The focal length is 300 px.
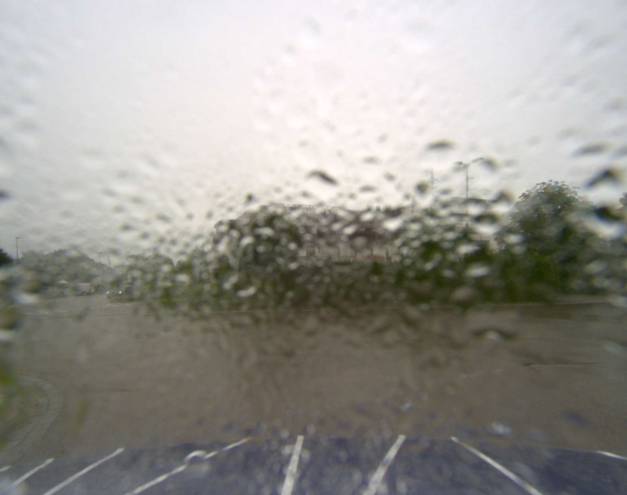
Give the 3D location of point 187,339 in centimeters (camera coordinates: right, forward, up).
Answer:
(-405, 911, -295)

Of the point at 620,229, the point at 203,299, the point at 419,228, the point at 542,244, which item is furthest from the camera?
the point at 620,229

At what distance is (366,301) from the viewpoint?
18.1m

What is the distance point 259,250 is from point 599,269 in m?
23.6

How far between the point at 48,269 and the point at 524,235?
5816 centimetres

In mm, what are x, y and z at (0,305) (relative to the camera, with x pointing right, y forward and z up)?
(-26779, 24118, -4961)

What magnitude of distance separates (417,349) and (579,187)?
82.7 feet

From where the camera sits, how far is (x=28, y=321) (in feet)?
51.9

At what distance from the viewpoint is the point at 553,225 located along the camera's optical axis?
23427 mm

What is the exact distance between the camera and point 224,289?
20.9 meters

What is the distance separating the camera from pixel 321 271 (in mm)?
18348

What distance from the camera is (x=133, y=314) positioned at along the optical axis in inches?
674

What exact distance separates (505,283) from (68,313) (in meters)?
27.7

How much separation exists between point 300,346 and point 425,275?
505 inches

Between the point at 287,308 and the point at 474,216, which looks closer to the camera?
the point at 287,308

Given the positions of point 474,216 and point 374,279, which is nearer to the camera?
point 374,279

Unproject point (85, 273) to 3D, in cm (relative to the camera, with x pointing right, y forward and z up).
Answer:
(-3900, 4948, -442)

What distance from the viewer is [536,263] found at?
60.6 feet

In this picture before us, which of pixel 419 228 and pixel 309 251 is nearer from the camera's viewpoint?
pixel 419 228

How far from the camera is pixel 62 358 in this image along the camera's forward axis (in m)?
7.05

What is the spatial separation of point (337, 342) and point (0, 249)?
1074 inches

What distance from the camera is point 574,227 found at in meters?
22.4

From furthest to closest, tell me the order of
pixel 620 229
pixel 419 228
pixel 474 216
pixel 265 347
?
pixel 474 216, pixel 620 229, pixel 419 228, pixel 265 347
